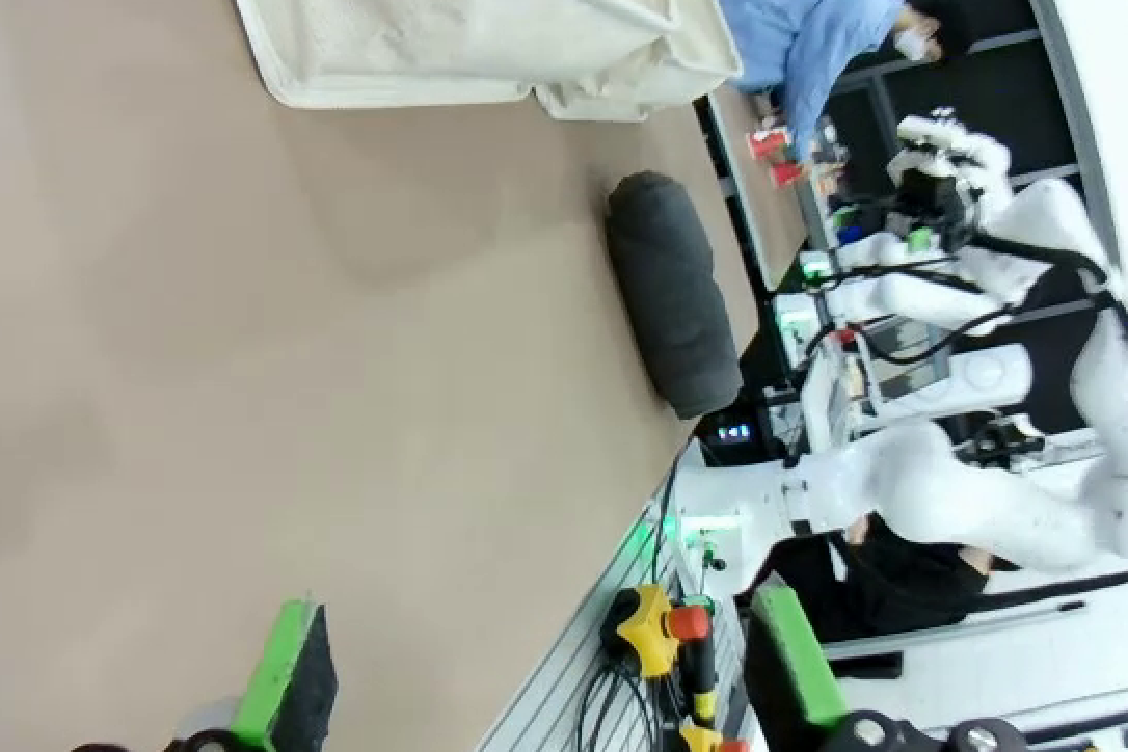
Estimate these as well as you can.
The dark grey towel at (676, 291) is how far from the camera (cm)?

60.8 cm

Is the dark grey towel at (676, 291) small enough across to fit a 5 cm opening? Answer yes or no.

No

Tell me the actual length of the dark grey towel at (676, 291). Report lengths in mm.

210 mm

